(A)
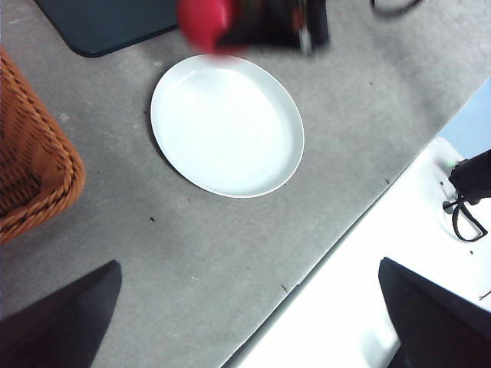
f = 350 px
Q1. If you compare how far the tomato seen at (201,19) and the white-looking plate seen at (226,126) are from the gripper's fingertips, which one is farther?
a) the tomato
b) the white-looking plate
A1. b) the white-looking plate

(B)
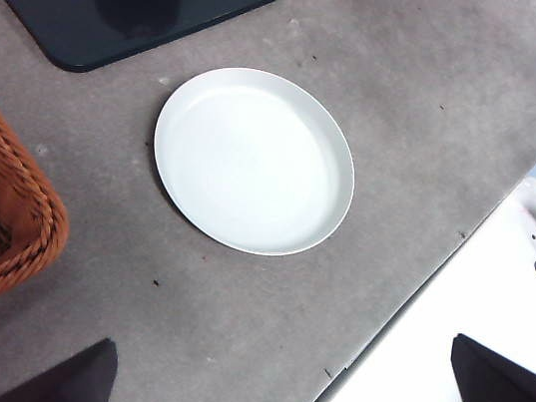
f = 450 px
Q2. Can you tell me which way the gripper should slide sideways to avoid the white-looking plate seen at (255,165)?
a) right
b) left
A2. a) right

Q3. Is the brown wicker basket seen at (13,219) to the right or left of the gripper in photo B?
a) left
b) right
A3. a) left

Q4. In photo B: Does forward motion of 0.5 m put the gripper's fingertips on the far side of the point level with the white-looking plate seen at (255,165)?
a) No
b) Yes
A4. b) Yes

